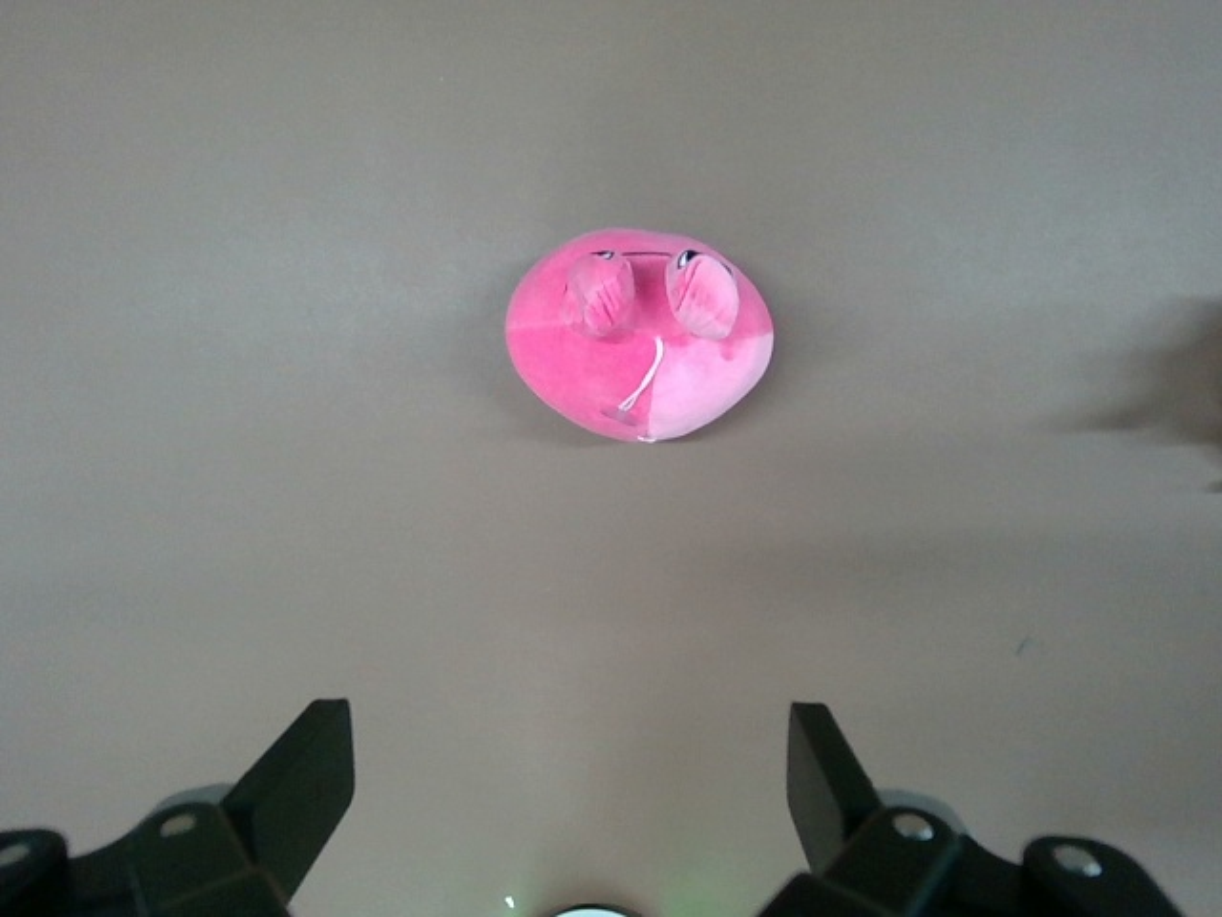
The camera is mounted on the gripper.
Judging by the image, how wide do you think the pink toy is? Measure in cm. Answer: 15.9 cm
